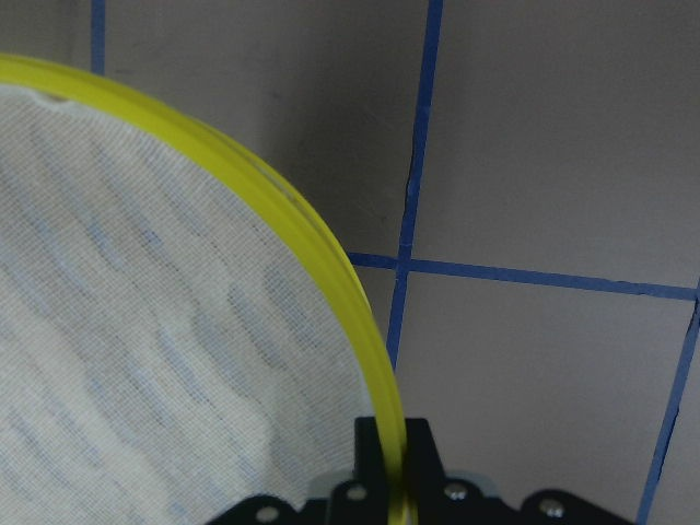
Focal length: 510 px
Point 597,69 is 0.0 inches above the work surface.
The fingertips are 9.5 inches off the work surface.
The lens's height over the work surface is 15.1 inches.
